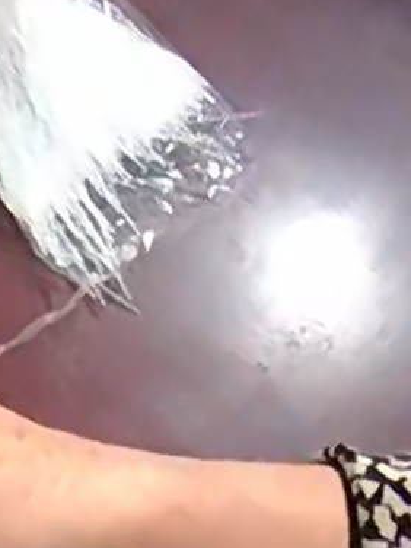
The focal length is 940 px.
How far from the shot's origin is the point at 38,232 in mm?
463

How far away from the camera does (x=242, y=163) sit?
51.5cm

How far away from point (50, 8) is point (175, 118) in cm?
11.1

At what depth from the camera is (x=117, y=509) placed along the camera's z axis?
301 millimetres

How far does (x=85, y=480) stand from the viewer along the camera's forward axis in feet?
1.00

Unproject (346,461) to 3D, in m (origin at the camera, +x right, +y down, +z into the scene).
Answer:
(0.050, 0.067, 0.338)

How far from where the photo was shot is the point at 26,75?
51.4 cm

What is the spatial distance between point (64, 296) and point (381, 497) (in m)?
0.20

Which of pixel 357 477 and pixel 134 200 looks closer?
pixel 357 477

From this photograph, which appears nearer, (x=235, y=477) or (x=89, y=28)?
(x=235, y=477)

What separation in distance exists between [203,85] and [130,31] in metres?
0.06

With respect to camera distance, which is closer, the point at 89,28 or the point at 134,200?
the point at 134,200

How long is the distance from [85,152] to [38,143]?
1.08 inches

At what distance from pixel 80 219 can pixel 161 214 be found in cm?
4.2

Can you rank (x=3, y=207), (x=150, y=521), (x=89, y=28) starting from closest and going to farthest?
(x=150, y=521), (x=3, y=207), (x=89, y=28)

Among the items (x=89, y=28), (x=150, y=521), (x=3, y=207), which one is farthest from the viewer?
(x=89, y=28)

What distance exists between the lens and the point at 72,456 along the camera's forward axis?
1.020ft

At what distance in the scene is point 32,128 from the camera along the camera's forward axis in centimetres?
49.7

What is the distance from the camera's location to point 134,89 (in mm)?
511

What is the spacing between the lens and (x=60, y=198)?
0.47 meters

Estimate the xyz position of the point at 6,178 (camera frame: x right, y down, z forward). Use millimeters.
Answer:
(-102, -49, 478)

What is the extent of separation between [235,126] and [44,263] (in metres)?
0.14

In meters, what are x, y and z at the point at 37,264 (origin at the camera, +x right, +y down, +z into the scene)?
(-0.083, -0.005, 0.464)
